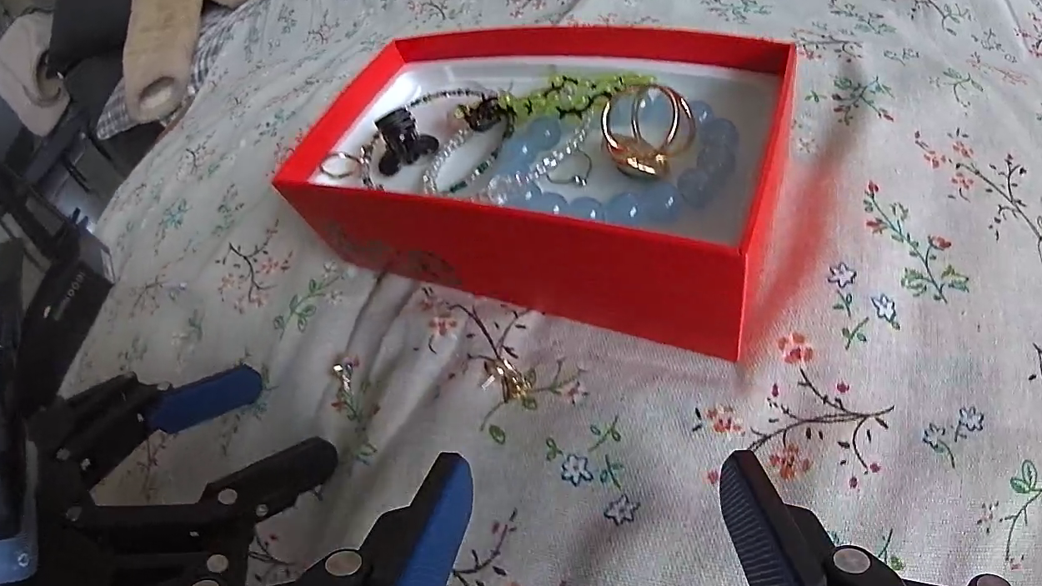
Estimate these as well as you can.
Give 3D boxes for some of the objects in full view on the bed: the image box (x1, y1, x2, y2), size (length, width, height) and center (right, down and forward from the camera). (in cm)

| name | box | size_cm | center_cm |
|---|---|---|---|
| red box | [273, 26, 797, 360] | [18.6, 10.0, 5.1] | [-0.1, -4.9, 18.4] |

